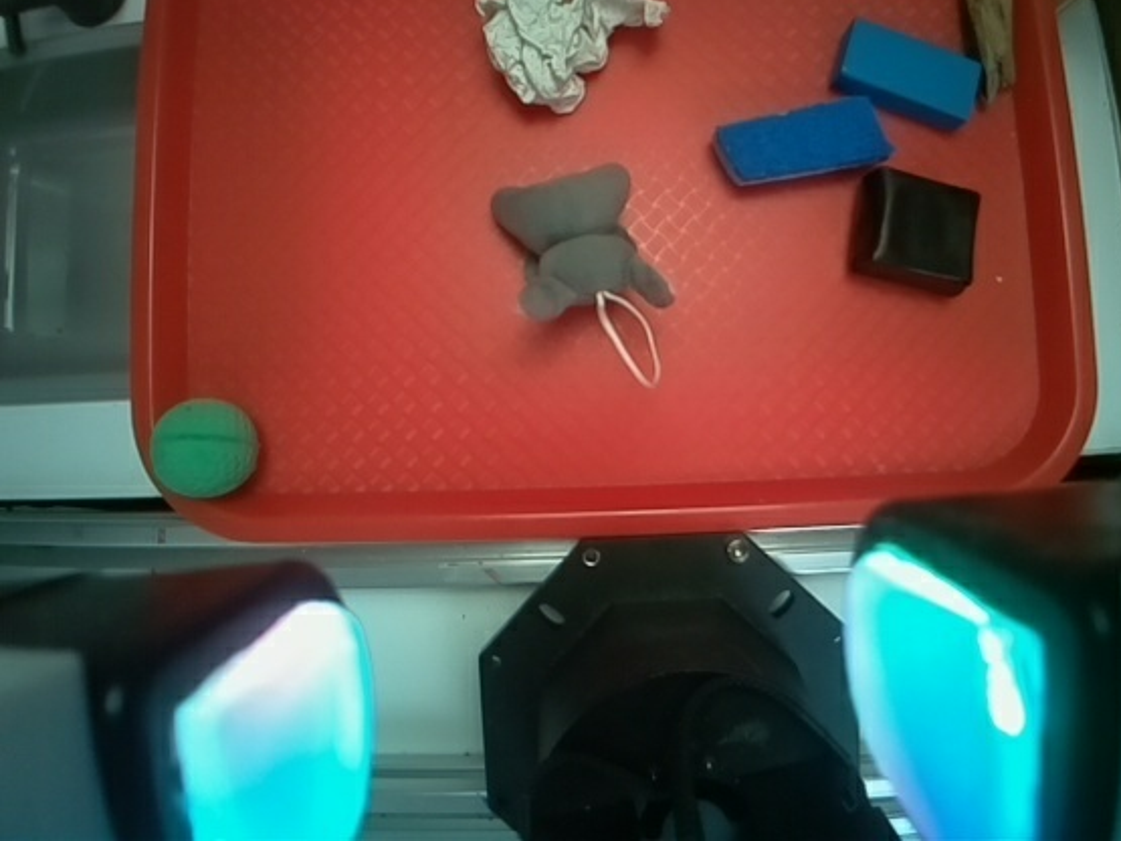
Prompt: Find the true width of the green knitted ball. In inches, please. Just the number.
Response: 1.5

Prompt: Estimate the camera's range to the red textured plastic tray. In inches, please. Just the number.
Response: 10.9

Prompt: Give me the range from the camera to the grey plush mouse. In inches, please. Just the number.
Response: 10.0

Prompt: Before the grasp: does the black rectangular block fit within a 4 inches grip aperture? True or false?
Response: True.

